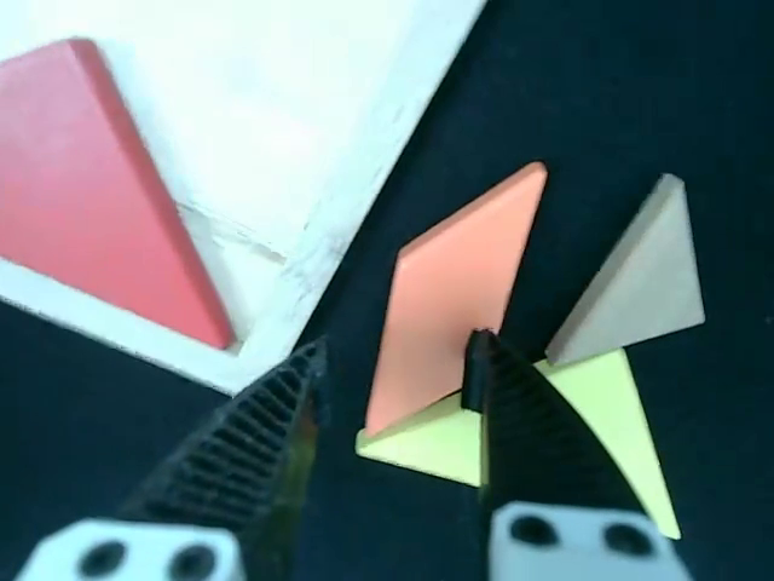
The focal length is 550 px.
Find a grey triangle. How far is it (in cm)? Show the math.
Position in the image: (635, 277)
Opposite edges: (603, 263), (696, 325)
Size in the image = sqrt((696 - 603)^2 + (325 - 263)^2) = 112 px
Actual size ≈ 2.7 cm
Distance = focal length * actual size / size in the image = 550 * 2.7 / 112 = 13.3 cm
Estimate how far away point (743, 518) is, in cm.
16.6
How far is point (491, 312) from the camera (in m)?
0.13
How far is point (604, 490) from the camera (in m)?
0.08
